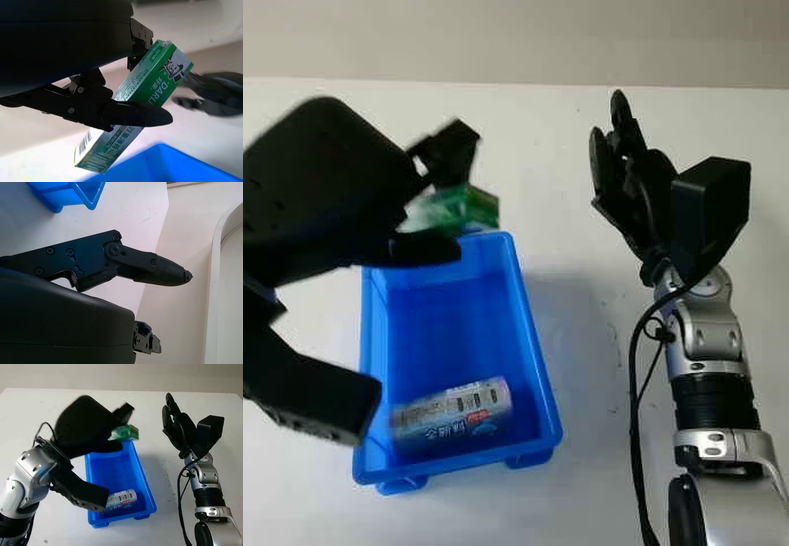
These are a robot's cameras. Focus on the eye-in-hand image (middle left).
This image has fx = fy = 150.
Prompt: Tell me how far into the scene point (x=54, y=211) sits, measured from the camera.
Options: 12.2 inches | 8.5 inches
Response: 8.5 inches

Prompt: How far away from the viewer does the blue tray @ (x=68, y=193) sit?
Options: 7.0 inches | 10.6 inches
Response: 7.0 inches

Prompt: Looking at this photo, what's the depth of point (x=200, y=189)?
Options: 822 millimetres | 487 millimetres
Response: 822 millimetres

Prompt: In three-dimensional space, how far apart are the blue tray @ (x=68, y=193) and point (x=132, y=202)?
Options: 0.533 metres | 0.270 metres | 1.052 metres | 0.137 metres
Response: 0.270 metres

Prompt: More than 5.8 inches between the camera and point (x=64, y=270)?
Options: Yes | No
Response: No

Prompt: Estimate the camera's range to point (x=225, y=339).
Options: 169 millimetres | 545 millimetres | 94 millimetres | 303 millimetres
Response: 545 millimetres

